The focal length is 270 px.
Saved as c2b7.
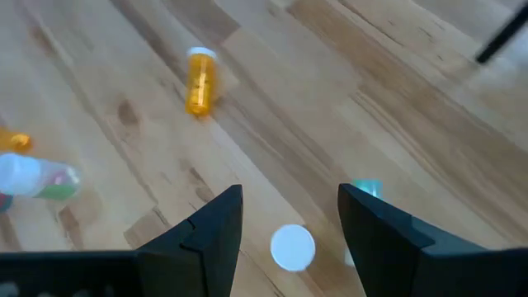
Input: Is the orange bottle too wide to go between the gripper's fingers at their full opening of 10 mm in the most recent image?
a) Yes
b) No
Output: a)
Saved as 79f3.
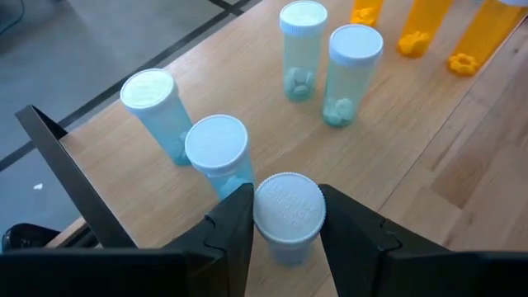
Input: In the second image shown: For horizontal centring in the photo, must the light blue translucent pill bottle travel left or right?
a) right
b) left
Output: b)
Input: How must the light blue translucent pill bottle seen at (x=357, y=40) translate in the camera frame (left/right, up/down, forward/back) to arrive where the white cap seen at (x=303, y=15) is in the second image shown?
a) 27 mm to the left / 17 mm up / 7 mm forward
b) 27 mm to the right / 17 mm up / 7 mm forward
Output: a)
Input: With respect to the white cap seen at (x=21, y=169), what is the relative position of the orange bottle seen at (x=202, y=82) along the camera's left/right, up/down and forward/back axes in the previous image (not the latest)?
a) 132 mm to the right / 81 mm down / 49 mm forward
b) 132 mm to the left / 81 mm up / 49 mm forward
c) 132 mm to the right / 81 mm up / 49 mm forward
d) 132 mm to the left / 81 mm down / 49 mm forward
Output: c)
